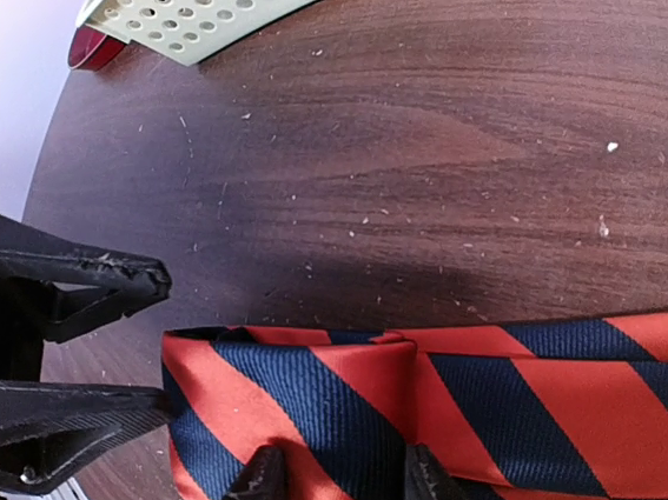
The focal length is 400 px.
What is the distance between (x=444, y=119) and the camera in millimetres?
128

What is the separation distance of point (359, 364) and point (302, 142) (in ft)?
0.348

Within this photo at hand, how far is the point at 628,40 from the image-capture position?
9.4cm

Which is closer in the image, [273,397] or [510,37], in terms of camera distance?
[273,397]

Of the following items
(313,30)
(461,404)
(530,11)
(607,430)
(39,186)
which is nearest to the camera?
(607,430)

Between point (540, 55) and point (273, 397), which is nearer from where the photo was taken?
point (273, 397)

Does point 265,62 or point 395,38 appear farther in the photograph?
point 265,62

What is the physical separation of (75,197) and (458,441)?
0.364 meters

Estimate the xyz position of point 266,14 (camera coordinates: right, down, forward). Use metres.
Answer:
(-0.035, -0.124, 0.183)

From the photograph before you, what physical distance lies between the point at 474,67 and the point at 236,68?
135mm

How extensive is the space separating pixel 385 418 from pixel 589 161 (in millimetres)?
91

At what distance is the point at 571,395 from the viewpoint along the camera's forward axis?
81mm

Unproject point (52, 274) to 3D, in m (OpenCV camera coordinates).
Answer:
(-0.090, 0.008, 0.106)

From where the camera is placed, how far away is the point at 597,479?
2.81 inches

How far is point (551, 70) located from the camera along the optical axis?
10.9 cm

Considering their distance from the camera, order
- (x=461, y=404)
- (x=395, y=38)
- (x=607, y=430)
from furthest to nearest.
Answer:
(x=395, y=38)
(x=461, y=404)
(x=607, y=430)

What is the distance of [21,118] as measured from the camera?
44.8 centimetres

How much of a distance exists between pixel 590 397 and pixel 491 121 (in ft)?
0.288

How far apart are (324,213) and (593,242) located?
3.69 inches

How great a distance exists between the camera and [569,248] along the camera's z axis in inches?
3.90

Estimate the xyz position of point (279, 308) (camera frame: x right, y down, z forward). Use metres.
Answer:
(-0.021, 0.023, 0.153)

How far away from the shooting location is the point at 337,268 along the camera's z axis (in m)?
0.141

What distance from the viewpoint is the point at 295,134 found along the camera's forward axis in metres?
0.167
